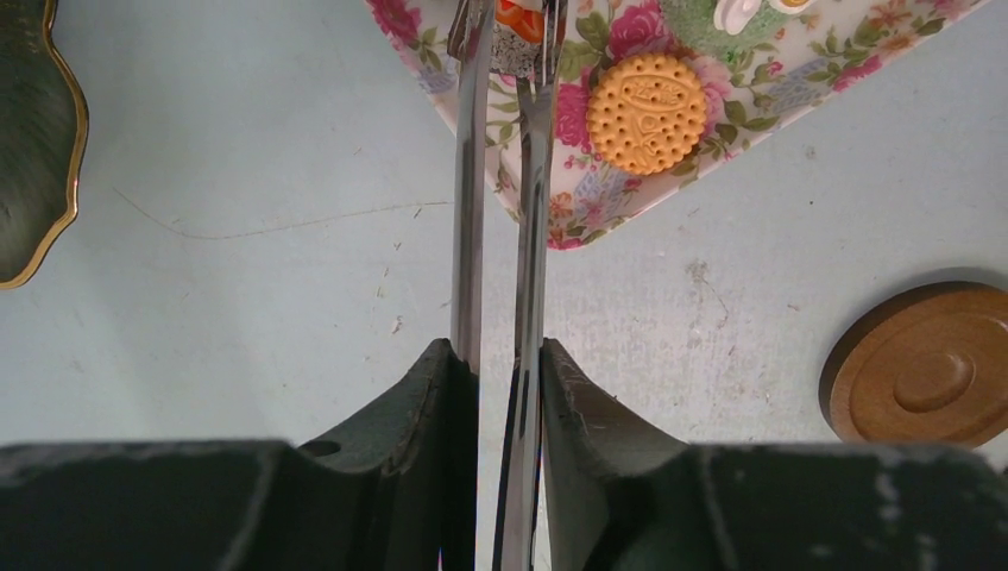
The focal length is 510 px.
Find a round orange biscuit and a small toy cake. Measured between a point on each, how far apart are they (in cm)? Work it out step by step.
Round orange biscuit: pixel (649, 104), depth ~ 20.5 cm
Small toy cake: pixel (719, 26), depth ~ 17.7 cm
Gap across the image ~ 2.4 cm
Depth gap = 20.5 - 17.7 = 2.8 cm
Straight-line distance = sqrt(gap across the image**2 + depth gap**2) = sqrt(2.4**2 + 2.8**2) = 3.7 cm
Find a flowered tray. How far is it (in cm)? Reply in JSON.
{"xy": [845, 36], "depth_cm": 20.5}
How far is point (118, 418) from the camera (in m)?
0.29
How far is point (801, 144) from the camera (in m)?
0.23
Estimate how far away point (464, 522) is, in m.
0.11
